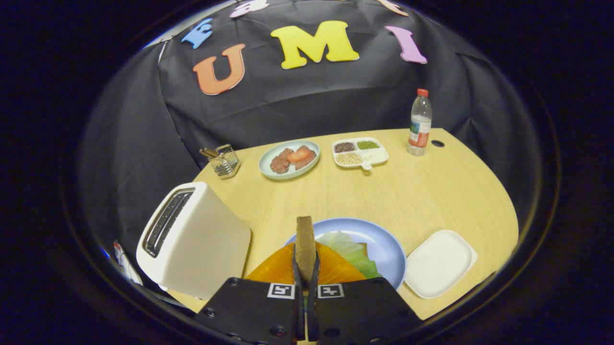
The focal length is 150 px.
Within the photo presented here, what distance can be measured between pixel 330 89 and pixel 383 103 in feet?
0.878

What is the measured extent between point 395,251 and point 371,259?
40mm

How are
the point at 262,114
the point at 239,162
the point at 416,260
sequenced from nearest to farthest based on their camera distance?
the point at 416,260 → the point at 239,162 → the point at 262,114

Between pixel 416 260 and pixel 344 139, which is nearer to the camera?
pixel 416 260

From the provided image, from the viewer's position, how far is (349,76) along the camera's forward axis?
53.9 centimetres

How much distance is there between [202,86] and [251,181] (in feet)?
2.279

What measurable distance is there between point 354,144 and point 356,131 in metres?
0.271

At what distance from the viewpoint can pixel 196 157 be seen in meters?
0.776

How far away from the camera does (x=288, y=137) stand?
74.0cm

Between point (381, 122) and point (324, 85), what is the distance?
349mm

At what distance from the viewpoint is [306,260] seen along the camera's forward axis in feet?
0.334

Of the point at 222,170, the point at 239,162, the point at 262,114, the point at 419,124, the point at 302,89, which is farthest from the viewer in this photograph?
the point at 262,114

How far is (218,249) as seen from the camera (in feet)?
0.584

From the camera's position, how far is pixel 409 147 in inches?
16.38

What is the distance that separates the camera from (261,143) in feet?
2.485

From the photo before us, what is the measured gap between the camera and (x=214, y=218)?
0.633 feet

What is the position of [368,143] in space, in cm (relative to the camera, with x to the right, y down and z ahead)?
(19.3, -12.9, 49.1)

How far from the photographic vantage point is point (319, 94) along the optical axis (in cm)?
60.5

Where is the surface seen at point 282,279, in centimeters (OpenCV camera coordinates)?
(-1.8, 7.3, 7.2)

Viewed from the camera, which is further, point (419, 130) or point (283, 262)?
point (419, 130)

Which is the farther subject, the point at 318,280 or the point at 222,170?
the point at 222,170

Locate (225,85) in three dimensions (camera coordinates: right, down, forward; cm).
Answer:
(-42.7, -51.5, 54.0)

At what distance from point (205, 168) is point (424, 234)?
0.862 m
